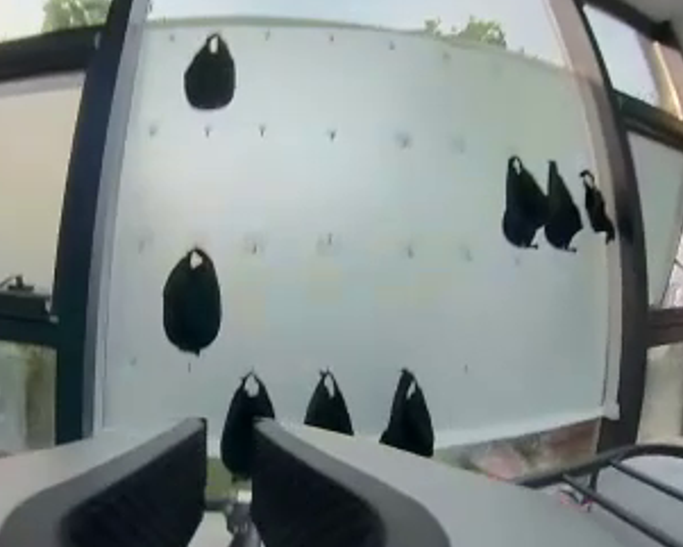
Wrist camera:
Input: is the camera less than 0.4 m away from the surface at (228, 46)
A. Yes B. No
Output: B.
Input: is the surface at (232, 293) closer than 1.3 m to the camera
A. Yes B. No
Output: A.
Input: Tell me how far it is between the surface at (420, 405) and the surface at (64, 234).
A. 0.715 m B. 1.011 m C. 0.357 m D. 0.505 m
Output: B.
Input: Which object has the greater depth, the surface at (123, 162) or the surface at (518, 316)?
A. the surface at (518, 316) B. the surface at (123, 162)
Output: A.
Input: How far do you reckon the surface at (518, 316) is from the surface at (232, 293)?
A. 0.563 m B. 0.830 m
Output: B.
Input: How much distance separates the camera from the surface at (17, 39)?
A. 0.074 m B. 0.608 m C. 0.149 m D. 0.301 m
Output: B.
